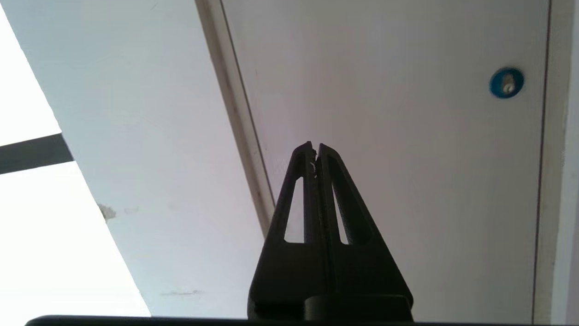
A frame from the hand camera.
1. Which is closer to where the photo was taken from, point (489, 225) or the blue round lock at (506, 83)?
blue round lock at (506, 83)
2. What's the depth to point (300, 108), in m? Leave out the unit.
0.59
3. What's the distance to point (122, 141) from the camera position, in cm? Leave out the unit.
66
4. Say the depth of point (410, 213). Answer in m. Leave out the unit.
0.61
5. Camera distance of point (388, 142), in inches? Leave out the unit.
23
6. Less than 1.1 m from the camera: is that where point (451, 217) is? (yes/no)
Yes
